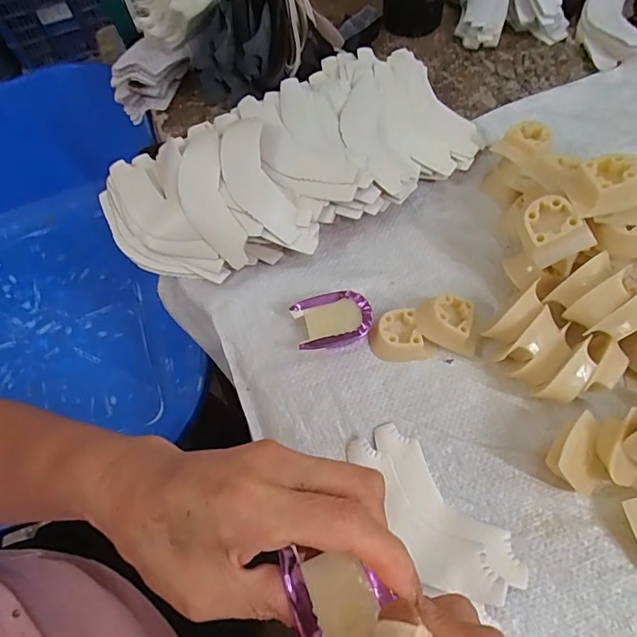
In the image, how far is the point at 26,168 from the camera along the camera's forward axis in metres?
0.740

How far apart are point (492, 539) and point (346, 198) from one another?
9.94 inches

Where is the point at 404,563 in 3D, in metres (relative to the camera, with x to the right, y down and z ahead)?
(0.032, 0.090, 0.174)

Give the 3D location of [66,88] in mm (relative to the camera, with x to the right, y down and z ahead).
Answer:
(-350, -319, 667)

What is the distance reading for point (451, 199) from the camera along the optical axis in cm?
40.6

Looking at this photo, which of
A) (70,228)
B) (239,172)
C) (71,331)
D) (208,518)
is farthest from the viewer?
(70,228)

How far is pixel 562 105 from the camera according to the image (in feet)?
1.435

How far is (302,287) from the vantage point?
371 mm

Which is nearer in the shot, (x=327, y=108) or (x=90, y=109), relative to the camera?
(x=327, y=108)

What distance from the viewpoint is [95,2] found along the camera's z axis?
4.974 feet

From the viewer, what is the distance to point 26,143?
2.367 feet

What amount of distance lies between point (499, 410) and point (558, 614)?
0.118 metres

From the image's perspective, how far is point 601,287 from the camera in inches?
11.07

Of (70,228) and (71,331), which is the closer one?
(71,331)

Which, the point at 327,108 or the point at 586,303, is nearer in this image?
the point at 586,303

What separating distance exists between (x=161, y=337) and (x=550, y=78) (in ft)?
1.799

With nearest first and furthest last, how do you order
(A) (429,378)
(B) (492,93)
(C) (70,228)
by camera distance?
(A) (429,378) < (B) (492,93) < (C) (70,228)

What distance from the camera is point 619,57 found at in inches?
18.00

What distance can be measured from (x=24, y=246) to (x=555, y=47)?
77.4cm

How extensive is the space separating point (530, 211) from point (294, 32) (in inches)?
11.92

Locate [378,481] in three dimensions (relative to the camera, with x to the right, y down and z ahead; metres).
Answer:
(0.024, 0.065, 0.190)

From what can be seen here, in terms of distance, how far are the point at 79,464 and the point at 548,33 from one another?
56.9 cm

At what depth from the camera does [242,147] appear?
1.202ft
